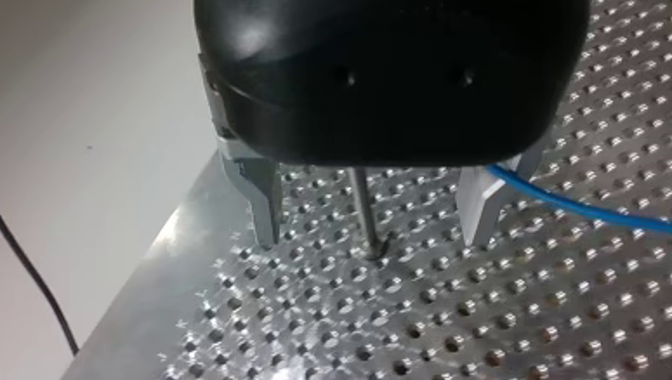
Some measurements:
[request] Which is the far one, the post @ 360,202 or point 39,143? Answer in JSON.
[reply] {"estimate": "point 39,143"}
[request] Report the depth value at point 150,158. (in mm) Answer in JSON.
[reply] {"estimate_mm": 1360}
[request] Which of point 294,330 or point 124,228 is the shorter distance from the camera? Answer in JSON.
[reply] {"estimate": "point 294,330"}
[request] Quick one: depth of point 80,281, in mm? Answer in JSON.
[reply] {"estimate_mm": 1173}
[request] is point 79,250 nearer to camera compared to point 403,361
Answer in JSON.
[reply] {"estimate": false}
